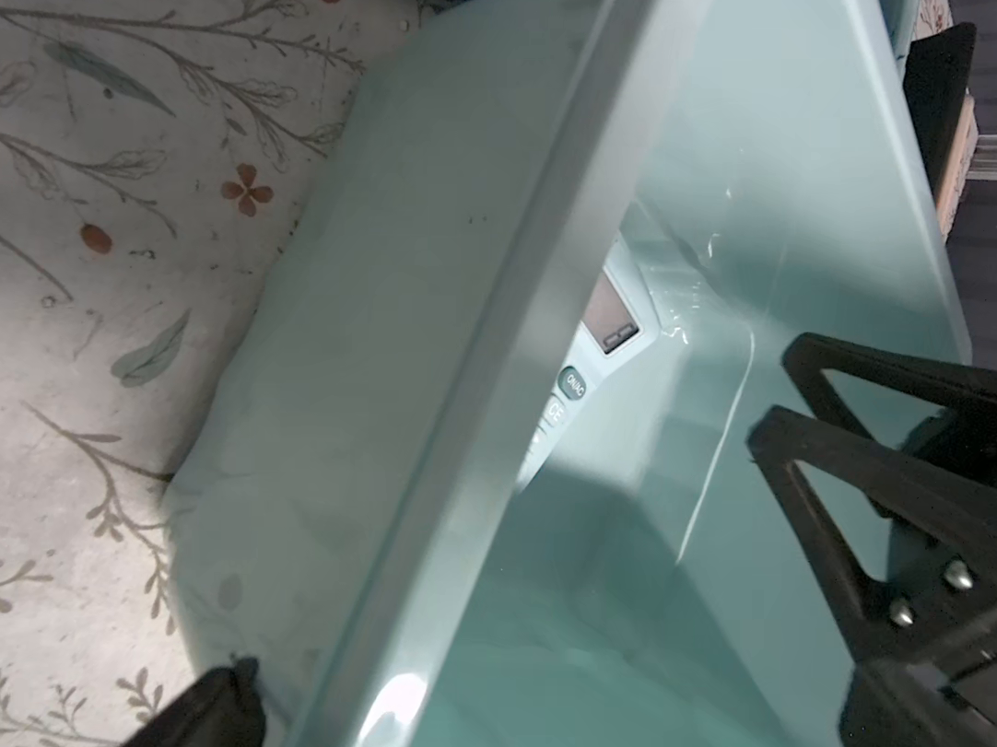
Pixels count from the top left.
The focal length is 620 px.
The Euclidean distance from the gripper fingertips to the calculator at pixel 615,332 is 19.1 cm.
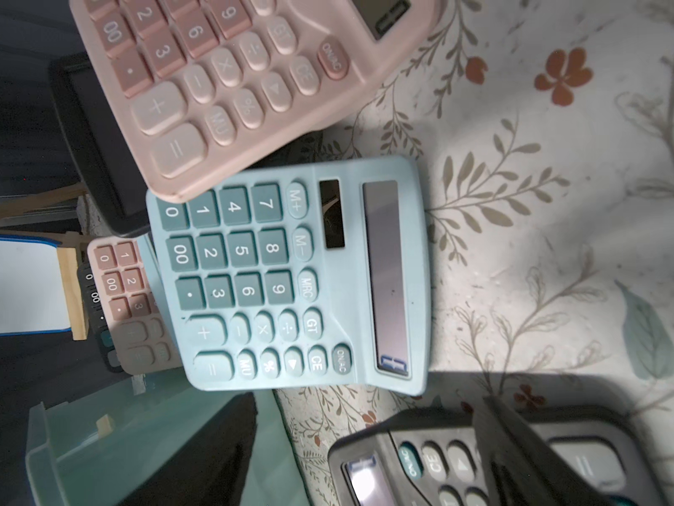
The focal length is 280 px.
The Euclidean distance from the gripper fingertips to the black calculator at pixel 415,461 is 7.7 cm.
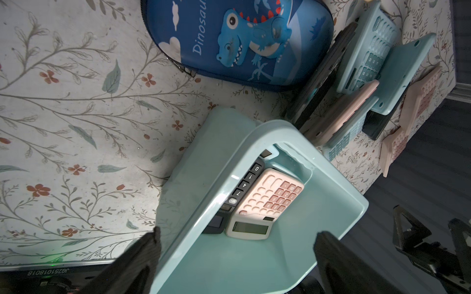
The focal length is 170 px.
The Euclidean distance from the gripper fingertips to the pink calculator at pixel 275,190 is 22.5 cm.
